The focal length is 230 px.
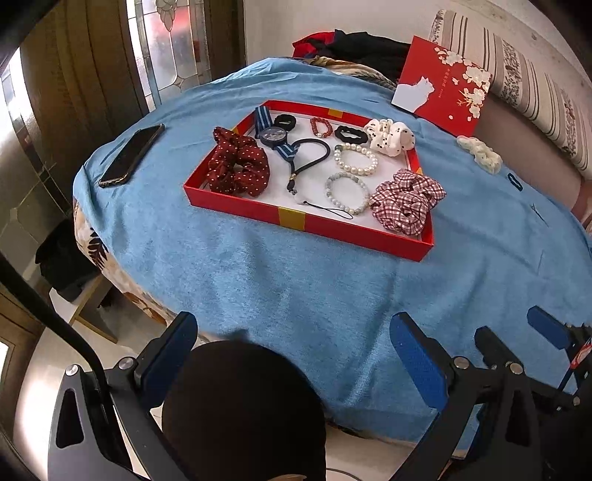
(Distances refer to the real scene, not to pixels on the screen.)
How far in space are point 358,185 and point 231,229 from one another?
156 millimetres

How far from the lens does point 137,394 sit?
0.049 meters

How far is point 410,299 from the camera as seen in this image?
188 mm

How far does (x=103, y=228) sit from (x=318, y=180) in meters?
0.294

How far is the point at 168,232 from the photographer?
0.222 meters

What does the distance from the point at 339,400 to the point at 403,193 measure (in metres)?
0.196

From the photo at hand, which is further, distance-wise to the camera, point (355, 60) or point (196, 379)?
point (355, 60)

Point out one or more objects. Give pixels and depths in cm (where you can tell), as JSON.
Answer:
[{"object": "dark red dotted scrunchie", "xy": [238, 166], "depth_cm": 24.6}, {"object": "red bead bracelet", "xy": [320, 125]}, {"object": "pearl bracelet", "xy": [355, 158]}, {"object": "grey bead bracelet", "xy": [347, 192]}, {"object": "white dotted scrunchie", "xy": [389, 135], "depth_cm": 28.0}, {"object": "watch", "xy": [274, 135], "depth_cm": 29.3}]

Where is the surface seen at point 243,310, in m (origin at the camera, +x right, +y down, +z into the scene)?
(-0.042, 0.051, 0.182)

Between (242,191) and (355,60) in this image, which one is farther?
(355,60)

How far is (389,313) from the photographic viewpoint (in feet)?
0.595

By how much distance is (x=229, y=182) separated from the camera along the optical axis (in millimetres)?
227

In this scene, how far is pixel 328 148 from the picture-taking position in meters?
0.293

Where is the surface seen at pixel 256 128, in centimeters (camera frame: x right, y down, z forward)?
(-5.8, -18.2, 30.8)

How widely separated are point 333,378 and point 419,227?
152 mm

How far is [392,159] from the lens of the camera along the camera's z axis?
0.303 meters

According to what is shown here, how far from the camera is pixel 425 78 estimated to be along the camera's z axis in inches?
15.10

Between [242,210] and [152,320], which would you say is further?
[152,320]
